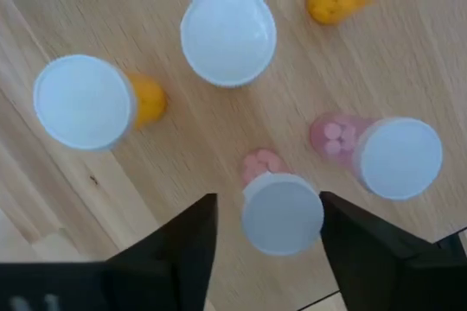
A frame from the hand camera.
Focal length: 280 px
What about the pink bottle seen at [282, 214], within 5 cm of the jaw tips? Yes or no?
Yes
